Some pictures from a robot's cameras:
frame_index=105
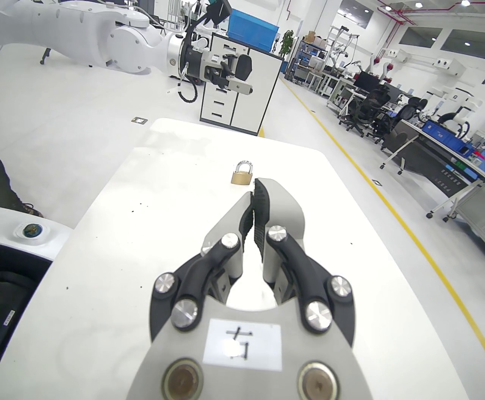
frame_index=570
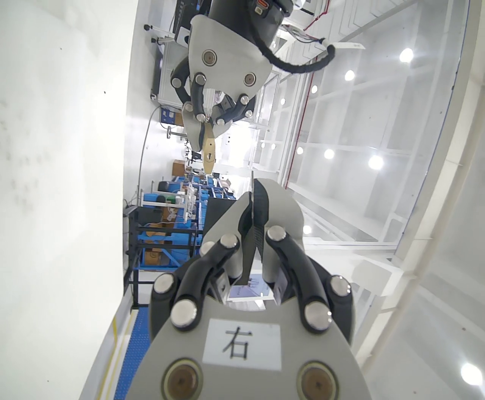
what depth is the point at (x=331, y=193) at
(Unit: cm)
429.2
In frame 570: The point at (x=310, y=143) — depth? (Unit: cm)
489.2
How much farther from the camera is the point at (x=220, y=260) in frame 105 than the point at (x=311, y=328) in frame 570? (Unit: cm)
2.3
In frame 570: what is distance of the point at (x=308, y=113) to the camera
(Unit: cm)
499.5
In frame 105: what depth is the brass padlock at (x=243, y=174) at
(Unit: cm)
41.9
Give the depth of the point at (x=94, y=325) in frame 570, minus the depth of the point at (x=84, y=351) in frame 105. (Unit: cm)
20.0
